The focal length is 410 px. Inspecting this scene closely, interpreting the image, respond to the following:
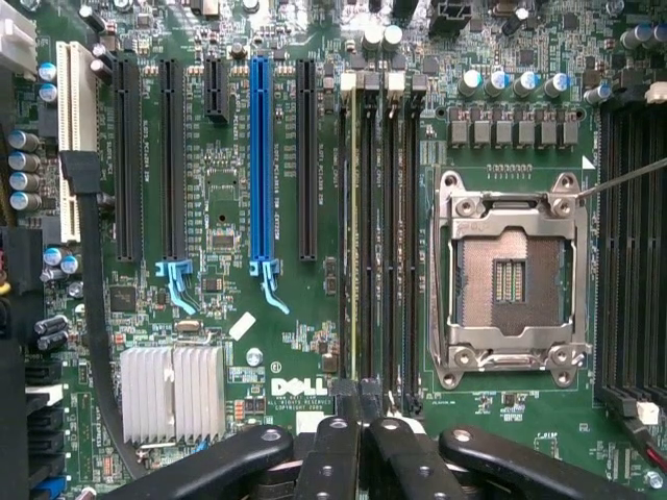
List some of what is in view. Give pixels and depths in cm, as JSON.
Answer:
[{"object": "empty processor socket", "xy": [510, 276], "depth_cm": 19.3}, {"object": "ram", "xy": [353, 225], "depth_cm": 19.0}]

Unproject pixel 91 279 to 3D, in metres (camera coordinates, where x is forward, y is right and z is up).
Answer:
(0.181, -0.107, -0.011)

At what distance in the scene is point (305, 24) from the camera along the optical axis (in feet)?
0.620

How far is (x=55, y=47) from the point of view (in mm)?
186

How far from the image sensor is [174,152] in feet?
0.610

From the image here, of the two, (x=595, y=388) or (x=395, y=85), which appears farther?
(x=595, y=388)

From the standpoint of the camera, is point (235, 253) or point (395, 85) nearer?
point (395, 85)

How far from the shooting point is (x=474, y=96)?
192mm

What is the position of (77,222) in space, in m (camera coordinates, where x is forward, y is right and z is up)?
(0.176, -0.110, 0.014)

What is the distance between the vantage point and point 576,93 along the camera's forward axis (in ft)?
0.633

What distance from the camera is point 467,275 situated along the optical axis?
7.55 inches

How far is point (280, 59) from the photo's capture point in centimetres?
18.9

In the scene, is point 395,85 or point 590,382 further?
point 590,382

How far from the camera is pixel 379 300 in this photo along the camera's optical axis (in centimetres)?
19.2

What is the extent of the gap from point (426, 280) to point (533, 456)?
0.351 feet

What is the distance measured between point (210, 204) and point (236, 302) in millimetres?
47

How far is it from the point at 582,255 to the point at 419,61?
4.72 inches

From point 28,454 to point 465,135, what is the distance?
0.247m
